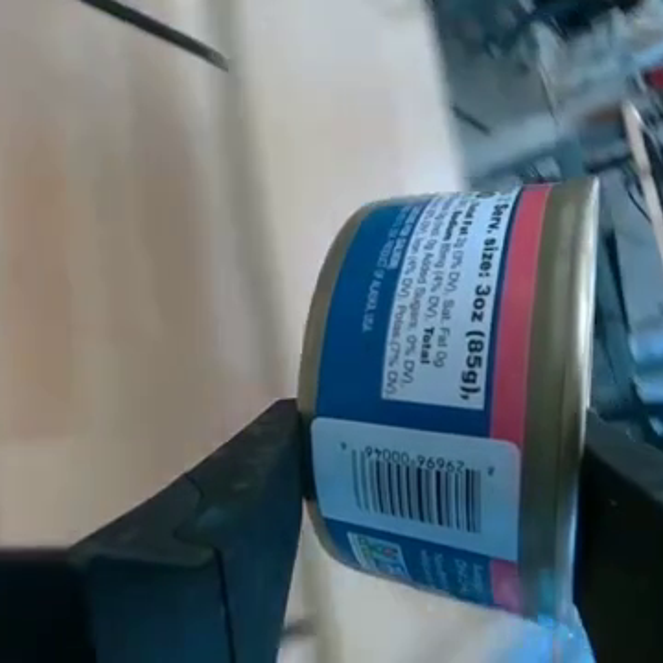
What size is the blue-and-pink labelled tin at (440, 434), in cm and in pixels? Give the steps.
Physical size ≈ 6.6 cm
Edges: (428, 590), (459, 194)
Size in the image = √((459 - 428)² + (590 - 194)²) = 397 px
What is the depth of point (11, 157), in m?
0.305
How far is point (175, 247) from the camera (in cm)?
37.8
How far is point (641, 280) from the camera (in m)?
2.924
